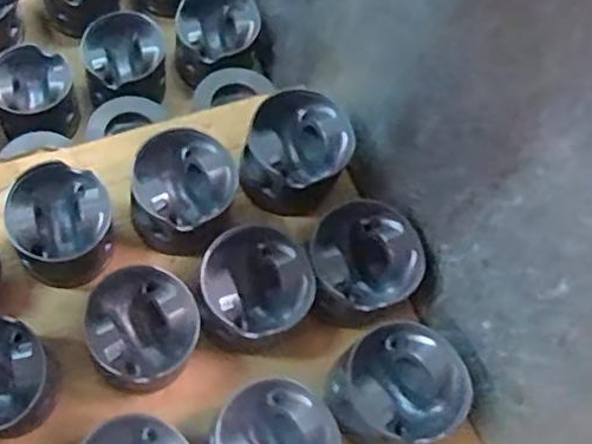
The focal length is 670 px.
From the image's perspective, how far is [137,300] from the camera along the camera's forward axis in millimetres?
539

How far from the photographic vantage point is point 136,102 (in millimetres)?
673

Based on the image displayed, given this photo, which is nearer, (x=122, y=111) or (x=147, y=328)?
(x=147, y=328)

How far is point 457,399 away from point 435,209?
142 mm

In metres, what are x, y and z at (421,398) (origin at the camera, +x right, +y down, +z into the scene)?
(0.092, 0.137, 0.554)

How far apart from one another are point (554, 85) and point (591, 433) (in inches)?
8.58

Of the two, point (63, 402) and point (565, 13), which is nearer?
point (565, 13)

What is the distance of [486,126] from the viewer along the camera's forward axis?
474 millimetres

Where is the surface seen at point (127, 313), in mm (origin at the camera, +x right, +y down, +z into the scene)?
(-139, 76, 538)

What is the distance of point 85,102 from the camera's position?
2.396 feet

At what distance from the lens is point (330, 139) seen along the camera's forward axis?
60.2 centimetres

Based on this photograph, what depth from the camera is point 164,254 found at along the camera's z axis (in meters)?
0.577

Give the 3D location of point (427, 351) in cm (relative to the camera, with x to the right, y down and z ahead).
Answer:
(9.4, 9.8, 54.4)

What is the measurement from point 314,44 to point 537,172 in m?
0.287

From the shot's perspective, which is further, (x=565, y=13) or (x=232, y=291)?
(x=232, y=291)

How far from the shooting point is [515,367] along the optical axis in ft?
1.710

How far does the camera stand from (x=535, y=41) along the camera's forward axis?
41.5 centimetres

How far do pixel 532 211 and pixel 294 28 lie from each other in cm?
33.1

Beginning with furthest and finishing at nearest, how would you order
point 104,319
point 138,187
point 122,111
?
point 122,111 > point 138,187 > point 104,319

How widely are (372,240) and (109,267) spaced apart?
0.225m

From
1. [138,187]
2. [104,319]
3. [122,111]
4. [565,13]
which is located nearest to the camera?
[565,13]

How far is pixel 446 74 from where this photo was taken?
49.2 cm

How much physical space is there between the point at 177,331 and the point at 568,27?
315 millimetres
